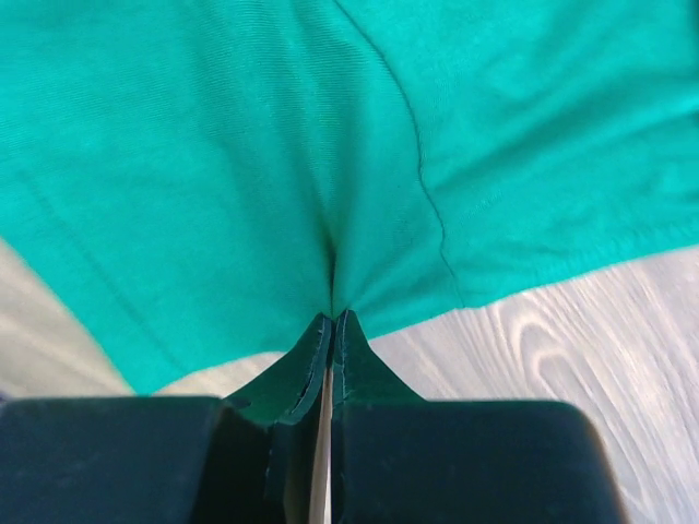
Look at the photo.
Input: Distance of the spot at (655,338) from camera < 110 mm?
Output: No.
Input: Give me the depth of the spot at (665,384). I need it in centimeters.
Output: Approximately 21.6 cm.
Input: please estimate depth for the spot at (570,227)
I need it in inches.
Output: Approximately 6.6 in.
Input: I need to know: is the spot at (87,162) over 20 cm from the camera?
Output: No.
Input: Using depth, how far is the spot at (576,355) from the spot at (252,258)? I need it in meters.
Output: Approximately 0.152 m.
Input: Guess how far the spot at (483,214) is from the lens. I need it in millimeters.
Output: Approximately 162 mm.
